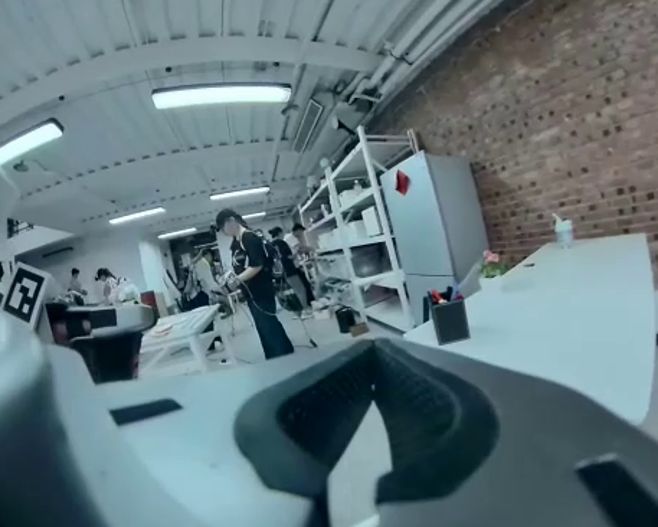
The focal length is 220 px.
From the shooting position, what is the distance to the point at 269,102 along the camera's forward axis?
2273mm

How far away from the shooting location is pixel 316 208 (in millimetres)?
4065

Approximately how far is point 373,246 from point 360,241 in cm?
71.6

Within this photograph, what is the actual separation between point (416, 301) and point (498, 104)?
169.2 cm

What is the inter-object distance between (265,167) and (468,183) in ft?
12.85

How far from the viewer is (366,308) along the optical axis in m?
2.76

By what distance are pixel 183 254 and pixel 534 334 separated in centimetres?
607.7

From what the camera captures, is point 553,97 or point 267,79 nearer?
point 553,97

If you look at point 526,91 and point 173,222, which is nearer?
point 526,91

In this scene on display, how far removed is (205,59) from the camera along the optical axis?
122.2 centimetres

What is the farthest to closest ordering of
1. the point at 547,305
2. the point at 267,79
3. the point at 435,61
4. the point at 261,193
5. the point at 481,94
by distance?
the point at 261,193
the point at 267,79
the point at 435,61
the point at 481,94
the point at 547,305

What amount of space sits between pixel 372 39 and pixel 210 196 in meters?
3.94

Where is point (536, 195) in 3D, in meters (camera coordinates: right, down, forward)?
(1.388, -0.425, 1.007)

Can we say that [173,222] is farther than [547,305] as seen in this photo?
Yes

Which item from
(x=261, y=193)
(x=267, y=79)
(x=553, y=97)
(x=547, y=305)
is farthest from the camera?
(x=261, y=193)

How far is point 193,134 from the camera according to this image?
253.7cm

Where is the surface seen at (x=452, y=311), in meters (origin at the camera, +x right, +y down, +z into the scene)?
(0.310, 0.133, 0.500)

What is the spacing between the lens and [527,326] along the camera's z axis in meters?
0.42

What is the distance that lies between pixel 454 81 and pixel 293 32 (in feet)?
4.93

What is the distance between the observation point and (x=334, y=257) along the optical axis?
9.581ft

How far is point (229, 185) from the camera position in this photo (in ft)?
14.78

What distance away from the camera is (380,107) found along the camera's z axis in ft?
7.18

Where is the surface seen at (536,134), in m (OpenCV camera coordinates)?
(1.332, -0.817, 0.856)
